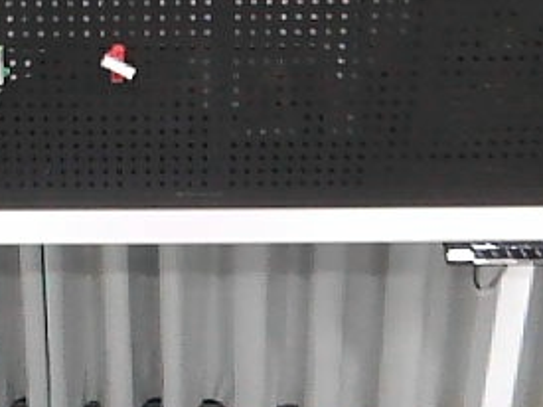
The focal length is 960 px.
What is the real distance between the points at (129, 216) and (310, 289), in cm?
89.2
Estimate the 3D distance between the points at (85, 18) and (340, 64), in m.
0.273
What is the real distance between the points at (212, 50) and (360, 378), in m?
1.206
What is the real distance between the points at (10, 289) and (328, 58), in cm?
113.8
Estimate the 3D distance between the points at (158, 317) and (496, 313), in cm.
74.6
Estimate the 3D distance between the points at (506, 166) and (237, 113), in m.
0.316
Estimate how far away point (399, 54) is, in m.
1.024
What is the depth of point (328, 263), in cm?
187.3
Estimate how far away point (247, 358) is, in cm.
195.9
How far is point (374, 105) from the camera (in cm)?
103.8
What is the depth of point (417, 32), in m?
1.014
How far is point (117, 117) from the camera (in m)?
1.047
